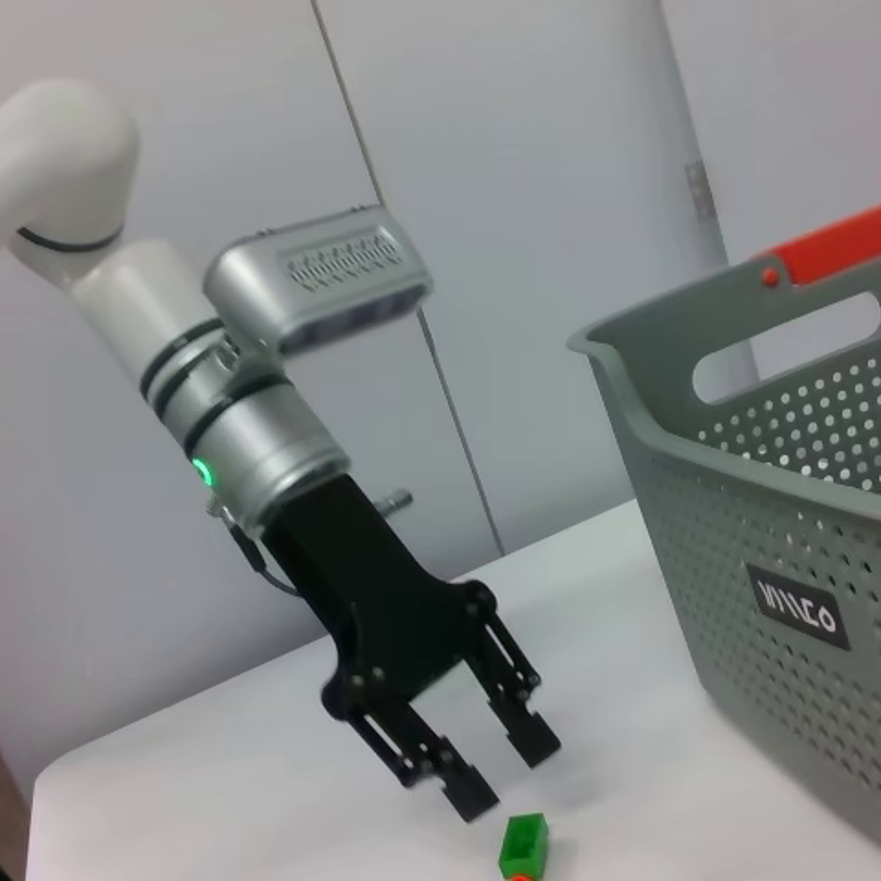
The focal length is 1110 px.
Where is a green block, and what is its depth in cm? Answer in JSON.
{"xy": [525, 843], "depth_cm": 47.9}
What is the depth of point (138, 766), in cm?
72.7
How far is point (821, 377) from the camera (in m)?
0.592
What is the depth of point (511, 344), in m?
0.875
